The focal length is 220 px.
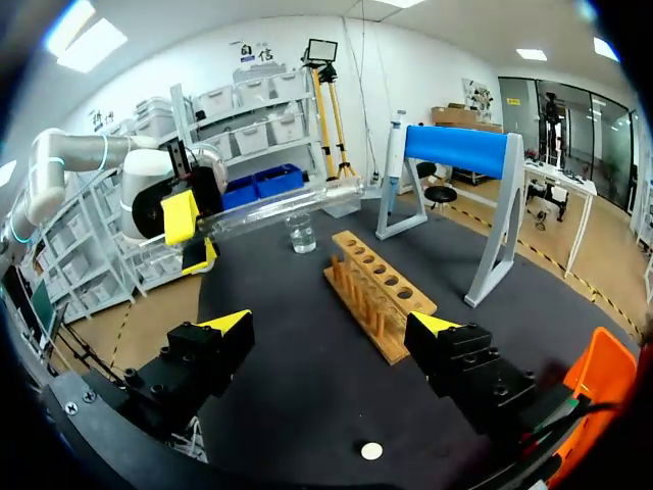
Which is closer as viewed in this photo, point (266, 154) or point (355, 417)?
point (355, 417)

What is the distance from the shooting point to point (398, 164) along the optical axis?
408 millimetres

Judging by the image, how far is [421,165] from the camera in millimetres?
1790

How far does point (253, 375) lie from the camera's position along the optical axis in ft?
0.876

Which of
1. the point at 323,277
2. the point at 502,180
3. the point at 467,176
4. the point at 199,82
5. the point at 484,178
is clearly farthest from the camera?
the point at 484,178

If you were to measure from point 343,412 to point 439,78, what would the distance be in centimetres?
412.9

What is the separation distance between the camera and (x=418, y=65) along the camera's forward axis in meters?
2.316

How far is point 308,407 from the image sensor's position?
0.216m

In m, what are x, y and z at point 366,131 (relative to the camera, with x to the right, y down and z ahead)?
(0.457, -1.366, 2.480)

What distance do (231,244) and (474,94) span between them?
192.25 inches

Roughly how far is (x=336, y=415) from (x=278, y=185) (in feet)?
5.843

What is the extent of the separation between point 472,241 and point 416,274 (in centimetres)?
19.3

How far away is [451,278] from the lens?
36.7 centimetres

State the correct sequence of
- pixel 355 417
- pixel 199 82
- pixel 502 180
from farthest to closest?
1. pixel 199 82
2. pixel 502 180
3. pixel 355 417

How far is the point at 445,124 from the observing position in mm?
2628

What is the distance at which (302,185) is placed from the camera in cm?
188.0

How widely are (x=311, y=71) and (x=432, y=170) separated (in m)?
1.424

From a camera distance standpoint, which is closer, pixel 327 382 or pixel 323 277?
pixel 327 382

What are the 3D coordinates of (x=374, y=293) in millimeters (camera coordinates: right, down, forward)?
(77, 96, 364)

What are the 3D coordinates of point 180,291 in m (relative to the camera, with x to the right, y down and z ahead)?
(-1.482, 0.520, 1.693)

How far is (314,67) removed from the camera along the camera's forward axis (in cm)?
137.9

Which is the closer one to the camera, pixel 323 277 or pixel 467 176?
pixel 323 277

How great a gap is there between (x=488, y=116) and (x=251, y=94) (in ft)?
15.604
